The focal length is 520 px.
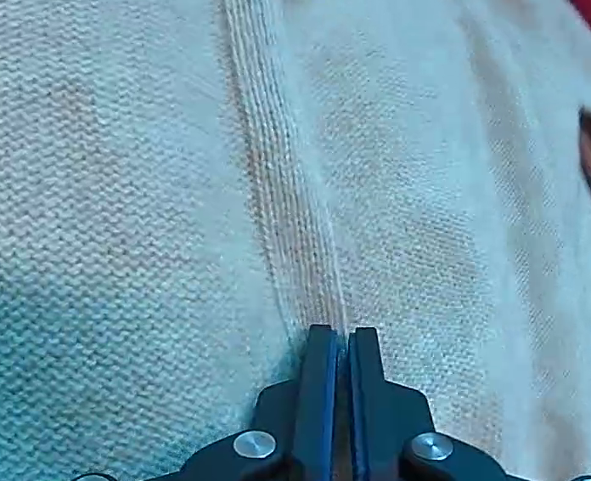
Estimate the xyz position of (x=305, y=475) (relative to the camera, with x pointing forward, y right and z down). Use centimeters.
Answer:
(7.8, 0.1, 3.7)

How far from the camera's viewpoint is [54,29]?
0.329ft

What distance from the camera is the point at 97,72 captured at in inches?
4.18

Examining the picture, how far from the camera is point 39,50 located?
9.7 centimetres

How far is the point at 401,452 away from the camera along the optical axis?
0.269ft

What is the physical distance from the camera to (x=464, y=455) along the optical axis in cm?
7.7

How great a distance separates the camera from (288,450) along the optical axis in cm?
8.3

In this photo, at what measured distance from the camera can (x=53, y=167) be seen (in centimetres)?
9.5

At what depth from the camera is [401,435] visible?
0.287ft

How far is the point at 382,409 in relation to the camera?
3.75 inches
